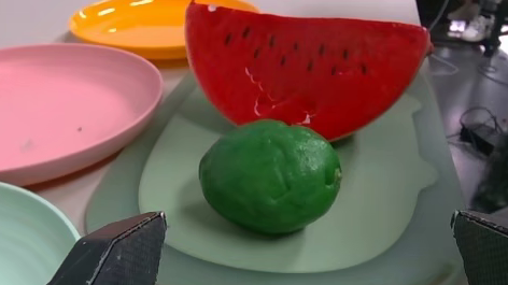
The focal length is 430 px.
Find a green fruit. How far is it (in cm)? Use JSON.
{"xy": [269, 175], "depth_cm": 18.1}
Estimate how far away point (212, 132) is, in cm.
29.2
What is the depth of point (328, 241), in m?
0.211
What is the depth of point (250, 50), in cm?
27.0
